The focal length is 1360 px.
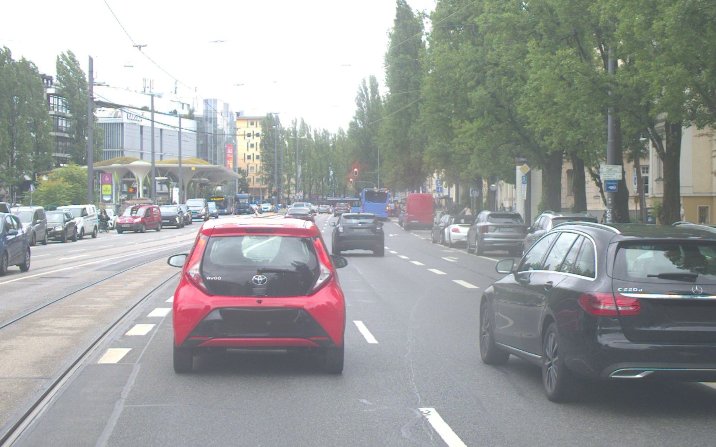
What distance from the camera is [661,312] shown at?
9.64 m

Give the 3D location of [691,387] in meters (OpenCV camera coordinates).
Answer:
(2.39, 1.17, 9.80)

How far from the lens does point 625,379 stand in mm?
9734

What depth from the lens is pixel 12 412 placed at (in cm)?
1041

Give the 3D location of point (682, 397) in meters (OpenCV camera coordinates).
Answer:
(2.32, 1.24, 9.75)

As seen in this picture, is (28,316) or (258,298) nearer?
(258,298)

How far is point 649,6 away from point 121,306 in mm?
20636

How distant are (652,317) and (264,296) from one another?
147 inches

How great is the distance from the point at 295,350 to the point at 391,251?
3544 cm

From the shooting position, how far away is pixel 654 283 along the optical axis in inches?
381

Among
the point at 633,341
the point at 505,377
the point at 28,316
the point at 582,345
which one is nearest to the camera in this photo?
the point at 633,341

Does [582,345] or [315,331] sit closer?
[582,345]

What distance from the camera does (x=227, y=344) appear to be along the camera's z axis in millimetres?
11762

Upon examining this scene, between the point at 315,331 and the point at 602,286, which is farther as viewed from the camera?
the point at 315,331

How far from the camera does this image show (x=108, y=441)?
908 centimetres

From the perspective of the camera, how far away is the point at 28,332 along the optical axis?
1681cm

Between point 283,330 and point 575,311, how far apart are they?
3.09 metres

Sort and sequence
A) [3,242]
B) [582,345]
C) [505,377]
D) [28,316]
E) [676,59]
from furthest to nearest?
[676,59], [3,242], [28,316], [505,377], [582,345]

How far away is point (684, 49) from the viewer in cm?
3617

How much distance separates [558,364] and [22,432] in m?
4.47

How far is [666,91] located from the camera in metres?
38.7

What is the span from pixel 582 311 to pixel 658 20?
29.7 m

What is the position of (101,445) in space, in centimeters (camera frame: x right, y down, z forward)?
(-169, 145, 897)
